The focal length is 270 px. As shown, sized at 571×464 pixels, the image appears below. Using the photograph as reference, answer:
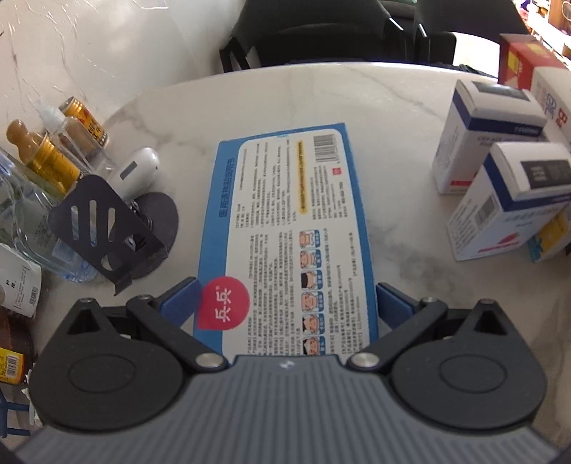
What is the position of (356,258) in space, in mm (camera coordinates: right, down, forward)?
(37, 20, 136)

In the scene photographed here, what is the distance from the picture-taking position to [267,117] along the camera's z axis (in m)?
0.248

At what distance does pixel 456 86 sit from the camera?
114 mm

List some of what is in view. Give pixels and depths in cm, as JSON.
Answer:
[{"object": "flat blue-and-white box", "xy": [286, 236], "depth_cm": 15.0}, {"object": "white marble table", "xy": [393, 118], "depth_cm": 21.8}, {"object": "black phone stand", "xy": [107, 228], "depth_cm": 15.1}]

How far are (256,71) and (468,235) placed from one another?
301 millimetres

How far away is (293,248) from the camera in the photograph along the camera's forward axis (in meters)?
0.146

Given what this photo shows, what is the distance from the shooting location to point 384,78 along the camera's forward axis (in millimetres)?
250

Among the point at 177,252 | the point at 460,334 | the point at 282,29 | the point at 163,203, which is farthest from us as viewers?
the point at 282,29

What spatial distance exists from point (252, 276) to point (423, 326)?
9.4 centimetres

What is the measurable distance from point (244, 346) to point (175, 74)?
59.1 cm

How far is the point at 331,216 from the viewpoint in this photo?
0.150 m

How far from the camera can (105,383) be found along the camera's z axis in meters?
0.043

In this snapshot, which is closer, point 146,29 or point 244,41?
point 146,29

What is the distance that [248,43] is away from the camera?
2.332 ft

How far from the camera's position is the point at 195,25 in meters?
0.519

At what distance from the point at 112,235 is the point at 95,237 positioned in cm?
1.6

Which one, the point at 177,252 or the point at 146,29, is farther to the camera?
the point at 146,29

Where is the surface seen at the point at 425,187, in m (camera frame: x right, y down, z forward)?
(0.104, -0.025, 0.179)
